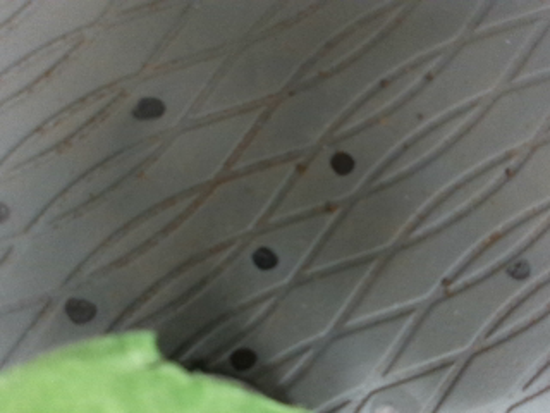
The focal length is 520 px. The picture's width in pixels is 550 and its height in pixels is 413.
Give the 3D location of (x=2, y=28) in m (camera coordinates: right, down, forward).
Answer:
(-0.043, -0.027, 0.080)

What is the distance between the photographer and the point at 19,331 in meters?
0.079

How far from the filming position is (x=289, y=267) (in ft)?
0.266

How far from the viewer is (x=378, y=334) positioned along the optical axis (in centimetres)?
8.1

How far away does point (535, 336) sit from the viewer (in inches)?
3.22

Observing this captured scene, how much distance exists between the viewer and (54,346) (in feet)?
0.259

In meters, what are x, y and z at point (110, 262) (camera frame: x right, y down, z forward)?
(-0.026, 0.009, 0.080)

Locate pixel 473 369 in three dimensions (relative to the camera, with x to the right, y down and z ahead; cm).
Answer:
(2.9, 2.5, 8.1)

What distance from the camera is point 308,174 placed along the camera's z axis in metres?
0.082

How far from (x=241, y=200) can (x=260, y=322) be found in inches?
0.75

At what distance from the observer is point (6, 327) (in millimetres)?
79

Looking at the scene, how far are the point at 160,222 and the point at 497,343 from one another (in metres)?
0.055

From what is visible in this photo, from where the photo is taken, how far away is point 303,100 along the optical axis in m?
0.082

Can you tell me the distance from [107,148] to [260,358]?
39 mm

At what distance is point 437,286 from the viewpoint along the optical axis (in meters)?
0.082

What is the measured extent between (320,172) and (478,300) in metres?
0.031

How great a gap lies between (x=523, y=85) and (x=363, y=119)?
26 millimetres

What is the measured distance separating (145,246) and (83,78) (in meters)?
0.027
